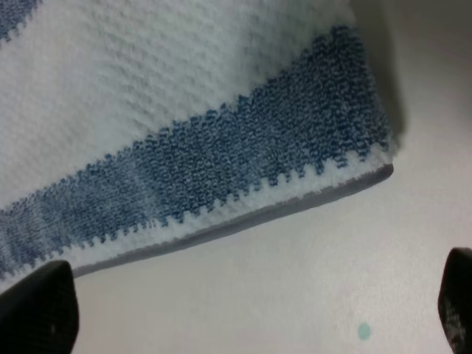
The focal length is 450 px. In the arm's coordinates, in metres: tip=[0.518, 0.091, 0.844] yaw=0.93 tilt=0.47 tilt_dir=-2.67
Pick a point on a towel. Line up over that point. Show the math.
Towel: at (167, 125)
Going straight down, the gripper lands at: (333, 204)
Error right in the image ≈ -0.081 m
Error up in the image ≈ 0.035 m
Image right, in the arm's axes = (cos(yaw), sin(yaw)) = (cos(0.93), sin(0.93)) = (0.598, 0.802)
Image up, in the arm's axes = (-sin(yaw), cos(yaw)) = (-0.802, 0.598)
Move = error right · image right + error up · image up = -0.081 · (0.598, 0.802) + 0.035 · (-0.802, 0.598) = (-0.077, -0.044) m
New position = tip + move = (0.518, 0.091) + (-0.077, -0.044) = (0.441, 0.047) m
Length of the move = √((-0.077)² + (-0.044)²) = 0.089 m
Already lined up (within 0.02 m)? 0.089 ≥ 0.02, so no
